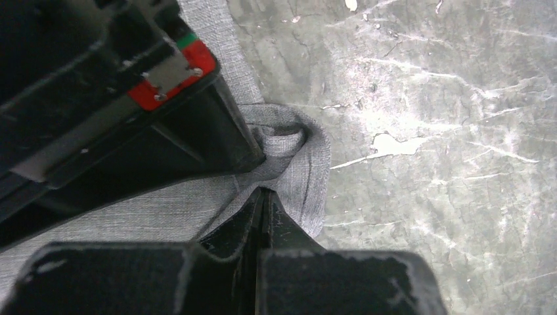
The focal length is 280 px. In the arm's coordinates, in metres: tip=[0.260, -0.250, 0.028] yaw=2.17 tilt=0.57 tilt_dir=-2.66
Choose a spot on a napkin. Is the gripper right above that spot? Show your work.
Napkin: at (299, 167)
Where the gripper would land: (265, 182)
Error right in the picture ~ 0.019 m
Error up in the picture ~ 0.009 m
Picture right, in the arm's axes = (cos(yaw), sin(yaw)) = (cos(2.17), sin(2.17)) = (-0.564, 0.826)
Picture up, in the arm's axes = (-sin(yaw), cos(yaw)) = (-0.826, -0.564)
Move = error right * picture right + error up * picture up = 0.019 * (-0.564, 0.826) + 0.009 * (-0.826, -0.564) = (-0.018, 0.011) m
Goal = tip + move = (0.260, -0.250) + (-0.018, 0.011) = (0.242, -0.239) m
Length of the move = sqrt((-0.018)**2 + 0.011**2) = 0.021 m
Lined up (within 0.02 m)? 0.021 >= 0.02, so no
